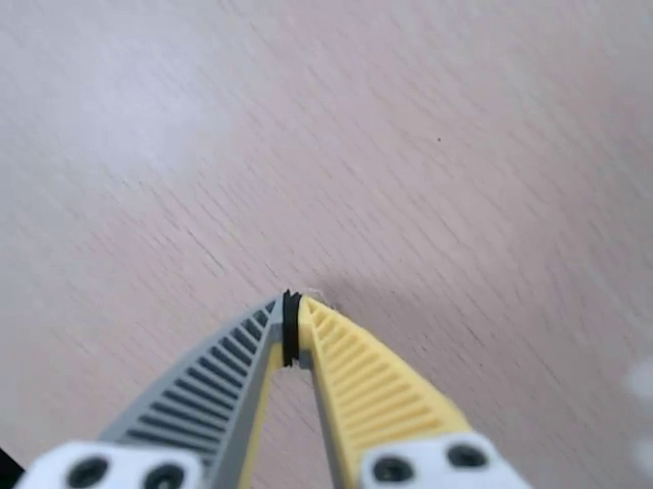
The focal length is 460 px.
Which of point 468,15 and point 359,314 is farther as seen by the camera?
point 359,314

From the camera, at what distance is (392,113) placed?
123 mm

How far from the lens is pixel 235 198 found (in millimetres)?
131

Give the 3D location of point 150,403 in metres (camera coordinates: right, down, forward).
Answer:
(-0.030, 0.030, 0.085)

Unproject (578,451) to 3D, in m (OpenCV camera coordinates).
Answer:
(0.081, 0.066, 0.143)

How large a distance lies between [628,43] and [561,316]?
7.4 centimetres

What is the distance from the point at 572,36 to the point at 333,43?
60 mm

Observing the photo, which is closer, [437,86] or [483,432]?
[437,86]

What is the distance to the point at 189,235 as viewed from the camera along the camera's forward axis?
0.134 m

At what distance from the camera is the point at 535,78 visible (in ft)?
0.389

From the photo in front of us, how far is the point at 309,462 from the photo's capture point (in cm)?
15.0

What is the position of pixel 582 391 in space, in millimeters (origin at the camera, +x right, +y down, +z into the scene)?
(79, 46, 139)

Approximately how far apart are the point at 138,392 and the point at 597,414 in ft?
0.464

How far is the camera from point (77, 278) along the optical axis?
0.140 meters

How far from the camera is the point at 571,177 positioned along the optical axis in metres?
0.124

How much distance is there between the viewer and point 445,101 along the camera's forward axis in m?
0.121

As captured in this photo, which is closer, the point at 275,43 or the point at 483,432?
the point at 275,43

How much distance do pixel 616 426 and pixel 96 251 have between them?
0.165m

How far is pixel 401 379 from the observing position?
0.094 m

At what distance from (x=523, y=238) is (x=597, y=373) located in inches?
1.88

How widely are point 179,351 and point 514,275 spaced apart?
4.02 inches
